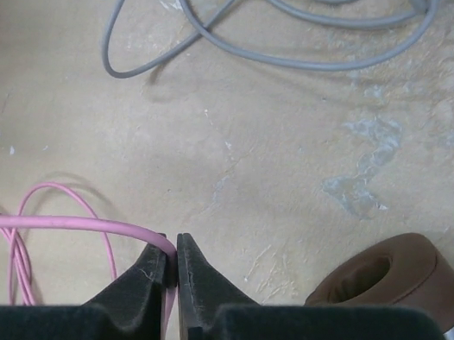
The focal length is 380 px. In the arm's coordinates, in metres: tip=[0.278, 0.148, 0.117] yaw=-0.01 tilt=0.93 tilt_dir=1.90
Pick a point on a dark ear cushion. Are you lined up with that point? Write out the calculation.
Dark ear cushion: at (399, 273)
Going straight down, the gripper lands at: (240, 218)
Gap right in the picture ~ 0.086 m
Gap up in the picture ~ -0.018 m
Picture right, in the arm's axes = (cos(yaw), sin(yaw)) = (cos(-0.01), sin(-0.01)) = (1.000, -0.010)
Picture up, in the arm's axes = (-sin(yaw), cos(yaw)) = (0.010, 1.000)
Move = gap right * picture right + gap up * picture up = 0.086 * (1.000, -0.010) + (-0.018) * (0.010, 1.000) = (0.086, -0.019) m
Goal = tip + move = (0.278, 0.148) + (0.086, -0.019) = (0.364, 0.129) m
Length of the move = sqrt(0.086**2 + (-0.019)**2) = 0.088 m
Lined up (within 0.02 m)? 0.088 >= 0.02, so no
